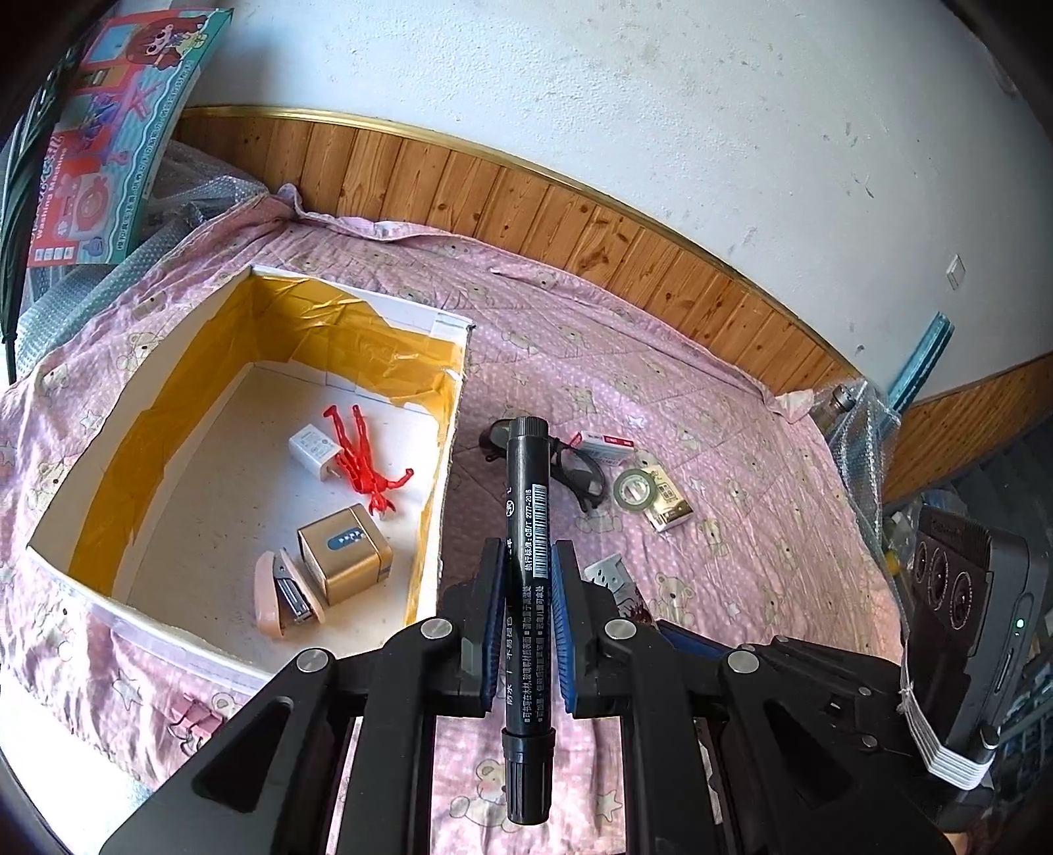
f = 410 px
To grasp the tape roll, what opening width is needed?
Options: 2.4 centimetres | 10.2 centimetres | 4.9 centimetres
4.9 centimetres
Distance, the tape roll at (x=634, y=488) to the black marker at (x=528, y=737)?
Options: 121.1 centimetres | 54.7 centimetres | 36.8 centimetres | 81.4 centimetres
36.8 centimetres
